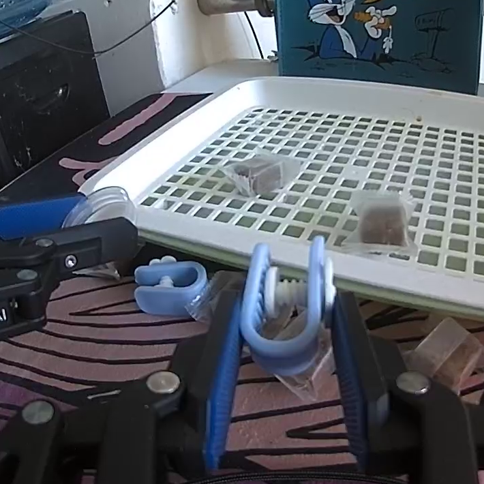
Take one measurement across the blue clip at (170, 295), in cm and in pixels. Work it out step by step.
True span ≈ 2.8 cm
Opposite edges: (170, 262), (170, 315)
Apparent span = 315 - 262 = 53 px
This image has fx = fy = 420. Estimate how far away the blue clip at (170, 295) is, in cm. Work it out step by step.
Distance = focal length * true span / apparent span = 420 * 2.8 / 53 = 22.2 cm
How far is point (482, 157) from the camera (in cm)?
30.6
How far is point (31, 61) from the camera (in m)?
0.433
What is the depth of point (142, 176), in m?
0.298
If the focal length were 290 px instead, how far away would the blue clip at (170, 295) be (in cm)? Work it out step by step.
Distance = focal length * true span / apparent span = 290 * 2.8 / 53 = 15.3 cm
